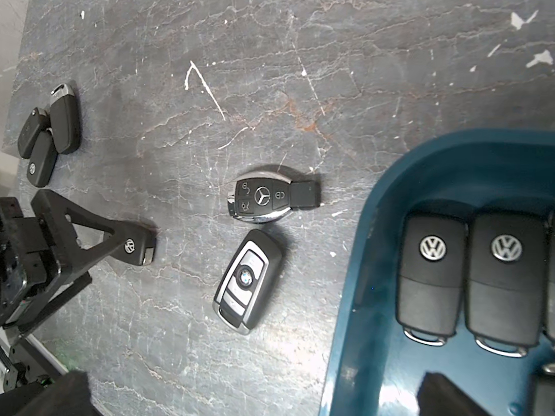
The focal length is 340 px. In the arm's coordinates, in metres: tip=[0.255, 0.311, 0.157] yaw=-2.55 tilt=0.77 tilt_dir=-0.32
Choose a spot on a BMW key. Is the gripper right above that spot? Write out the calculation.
BMW key: pixel (248, 280)
Going straight down, the gripper lands at: (346, 325)
Gap right in the image: about -0.087 m
Gap up in the image: about 0.009 m
Image right, in the arm's axes = (cos(yaw), sin(yaw)) = (cos(-2.55), sin(-2.55)) = (-0.830, -0.558)
Image up, in the arm's axes = (-sin(yaw), cos(yaw)) = (0.558, -0.830)
Move = gap right * image right + gap up * image up = -0.087 * (-0.830, -0.558) + 0.009 * (0.558, -0.830) = (0.077, 0.041) m
Goal = tip + move = (0.255, 0.311) + (0.077, 0.041) = (0.332, 0.352) m
Length of the move = sqrt(0.077^2 + 0.041^2) = 0.087 m
Lined up (within 0.02 m)? 0.087 >= 0.02, so no
